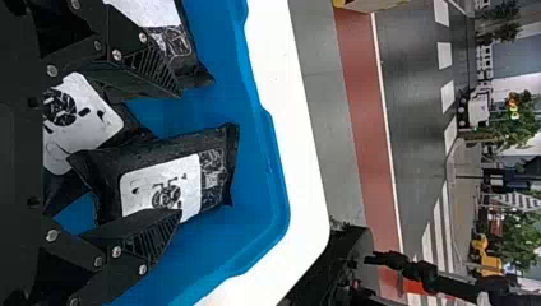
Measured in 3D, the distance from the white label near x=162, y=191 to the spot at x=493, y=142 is 8.2 metres.
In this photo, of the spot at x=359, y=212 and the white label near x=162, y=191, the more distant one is the spot at x=359, y=212.
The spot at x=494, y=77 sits 7.9 metres from the camera.
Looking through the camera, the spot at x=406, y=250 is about 3.3 metres away.
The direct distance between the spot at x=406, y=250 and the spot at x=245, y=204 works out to 3.6 metres.
